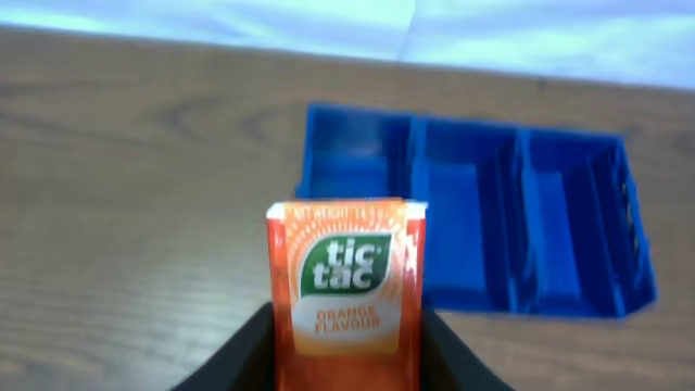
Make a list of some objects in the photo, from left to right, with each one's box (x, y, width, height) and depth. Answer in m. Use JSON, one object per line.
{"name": "white cloth", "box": [0, 0, 695, 89], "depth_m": 0.369}
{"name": "blue plastic tray", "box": [296, 104, 360, 214], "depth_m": 0.303}

